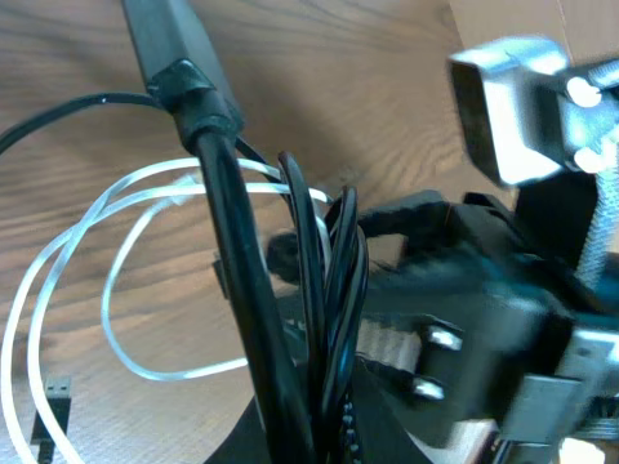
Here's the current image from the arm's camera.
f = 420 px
Input: What is the depth value of the point at (x=137, y=102)? Give it in metres. Round it. Digits only.
Output: 0.32
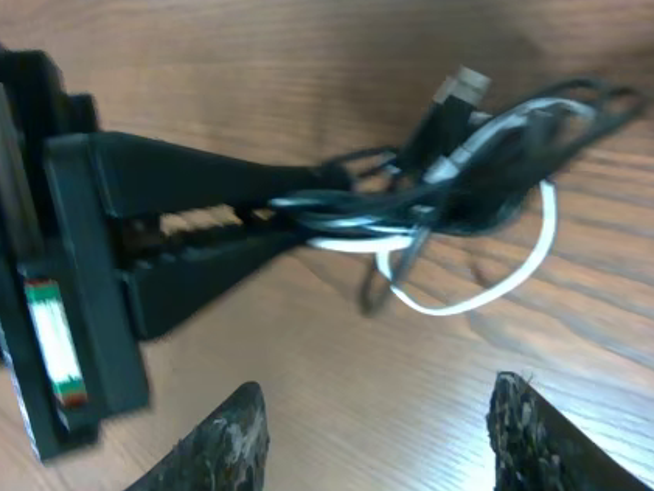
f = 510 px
Input: What is the depth value of the point at (x=42, y=448)? Give it in metres. Round it. Digits only.
Output: 0.12
